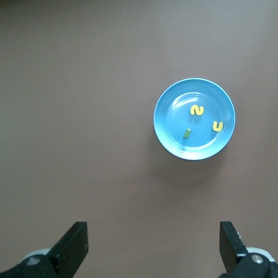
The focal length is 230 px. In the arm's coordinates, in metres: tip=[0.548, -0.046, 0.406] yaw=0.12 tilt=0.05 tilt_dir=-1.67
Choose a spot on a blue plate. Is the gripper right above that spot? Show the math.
Blue plate: at (166, 103)
Spot straight below the gripper: (166, 145)
Error right in the image ~ 0.005 m
Error up in the image ~ 0.101 m
Image right, in the arm's axes = (cos(yaw), sin(yaw)) = (cos(0.12), sin(0.12)) = (0.993, 0.120)
Image up, in the arm's axes = (-sin(yaw), cos(yaw)) = (-0.120, 0.993)
Move = error right * image right + error up * image up = 0.005 * (0.993, 0.120) + 0.101 * (-0.120, 0.993) = (-0.007, 0.101) m
New position = tip + move = (0.548, -0.046) + (-0.007, 0.101) = (0.541, 0.055) m
Length of the move = sqrt((-0.007)**2 + 0.101**2) = 0.101 m
Lined up (within 0.02 m)? 0.101 >= 0.02, so no
